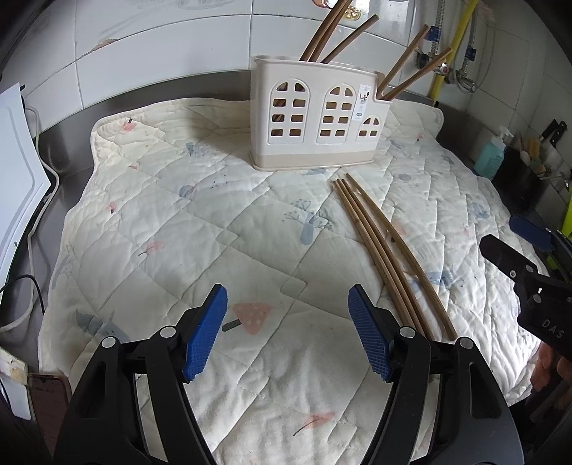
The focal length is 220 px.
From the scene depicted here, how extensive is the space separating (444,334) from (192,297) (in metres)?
0.22

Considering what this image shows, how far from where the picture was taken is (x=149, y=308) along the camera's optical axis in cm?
14.3

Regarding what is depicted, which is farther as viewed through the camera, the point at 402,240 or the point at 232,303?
the point at 402,240

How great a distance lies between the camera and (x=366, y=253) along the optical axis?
0.20 meters

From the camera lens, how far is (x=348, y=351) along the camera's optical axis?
140 millimetres

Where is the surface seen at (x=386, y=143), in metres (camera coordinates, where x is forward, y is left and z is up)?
(0.388, -0.197, 0.176)

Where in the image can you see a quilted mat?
[172,229]

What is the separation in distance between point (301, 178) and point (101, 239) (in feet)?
0.83

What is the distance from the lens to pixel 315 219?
0.737ft

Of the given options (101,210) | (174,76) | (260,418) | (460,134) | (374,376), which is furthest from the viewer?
(460,134)

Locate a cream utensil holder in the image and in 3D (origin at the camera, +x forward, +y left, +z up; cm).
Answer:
[315, 118], at (23.7, -3.2, 13.4)

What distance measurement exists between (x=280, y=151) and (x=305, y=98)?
0.243ft

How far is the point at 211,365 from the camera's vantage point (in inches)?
4.88

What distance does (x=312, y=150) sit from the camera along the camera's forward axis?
273 millimetres

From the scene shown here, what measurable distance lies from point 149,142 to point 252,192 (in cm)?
22.9

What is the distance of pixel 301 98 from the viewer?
0.21m

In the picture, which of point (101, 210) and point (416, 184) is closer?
point (101, 210)

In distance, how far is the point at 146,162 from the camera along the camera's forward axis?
0.28 metres

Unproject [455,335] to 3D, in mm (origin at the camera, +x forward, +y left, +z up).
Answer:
(141, -153, -95)
